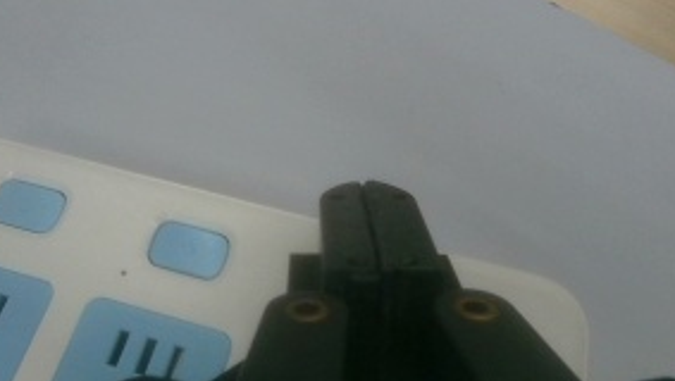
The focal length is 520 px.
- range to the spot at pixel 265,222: 4.9 inches
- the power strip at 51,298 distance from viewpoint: 4.5 inches
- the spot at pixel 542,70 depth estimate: 7.3 inches
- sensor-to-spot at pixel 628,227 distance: 6.4 inches
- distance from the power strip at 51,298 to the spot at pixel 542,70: 6.6 inches
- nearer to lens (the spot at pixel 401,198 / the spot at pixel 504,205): the spot at pixel 401,198
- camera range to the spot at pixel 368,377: 3.2 inches
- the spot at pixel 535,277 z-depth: 4.8 inches
